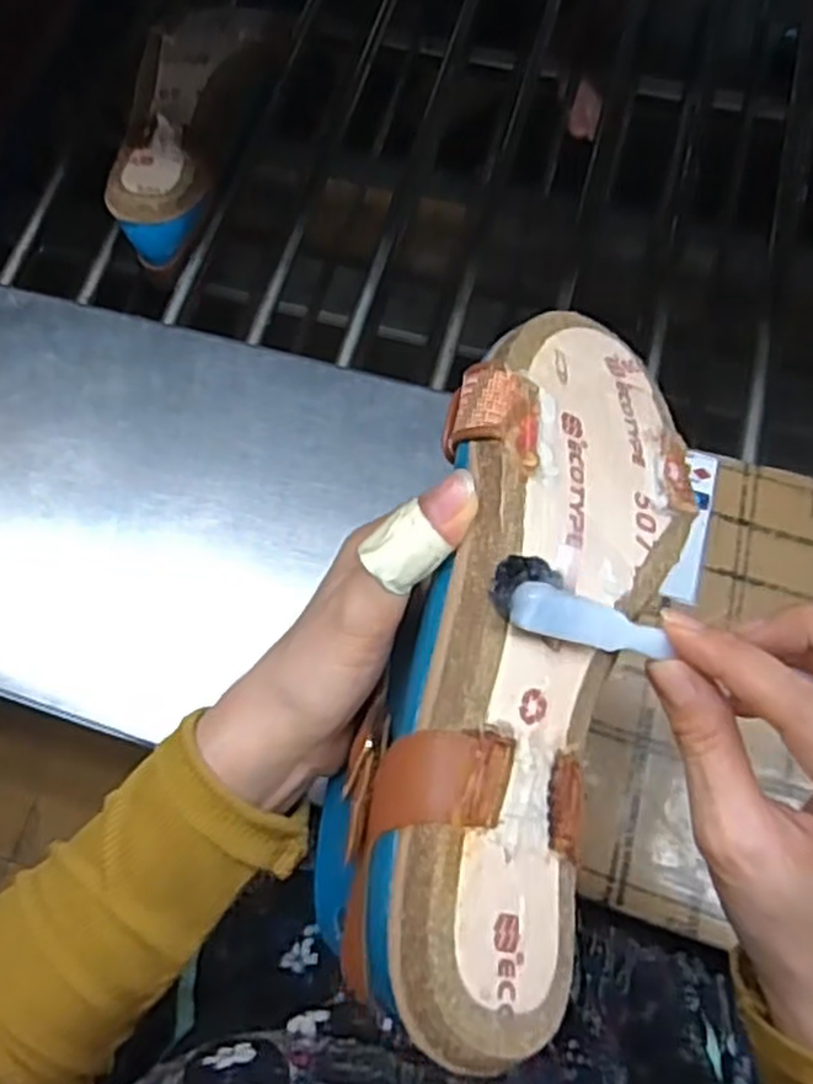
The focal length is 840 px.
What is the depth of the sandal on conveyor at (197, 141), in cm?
60.4
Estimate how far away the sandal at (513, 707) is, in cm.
26.2
